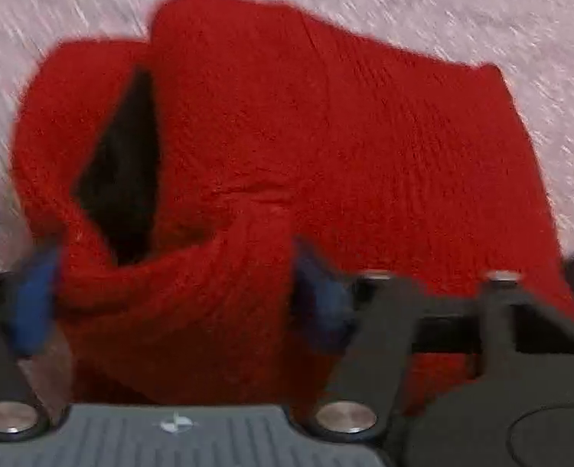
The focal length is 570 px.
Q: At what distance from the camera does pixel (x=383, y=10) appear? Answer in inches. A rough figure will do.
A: 16 inches
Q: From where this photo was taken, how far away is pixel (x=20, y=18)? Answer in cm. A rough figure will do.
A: 29 centimetres
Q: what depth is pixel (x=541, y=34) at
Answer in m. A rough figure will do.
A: 0.46 metres
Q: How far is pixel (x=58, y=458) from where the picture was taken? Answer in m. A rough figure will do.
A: 0.06 metres
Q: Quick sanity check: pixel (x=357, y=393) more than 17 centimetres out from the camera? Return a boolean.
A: false
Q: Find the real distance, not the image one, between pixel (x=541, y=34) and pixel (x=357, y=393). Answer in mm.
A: 484 millimetres
